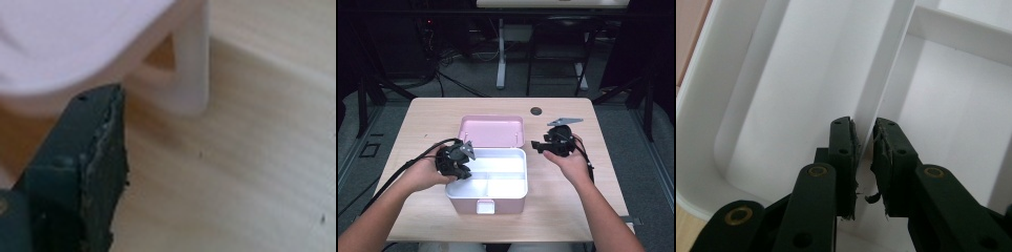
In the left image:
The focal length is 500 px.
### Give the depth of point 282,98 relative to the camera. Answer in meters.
Estimated at 0.25 meters.

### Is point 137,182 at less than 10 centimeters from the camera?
no

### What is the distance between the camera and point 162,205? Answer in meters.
About 0.24 meters.

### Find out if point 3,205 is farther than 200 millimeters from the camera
no

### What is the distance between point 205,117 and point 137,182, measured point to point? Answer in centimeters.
My estimate is 5 centimeters.

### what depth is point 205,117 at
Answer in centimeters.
Roughly 25 centimeters.

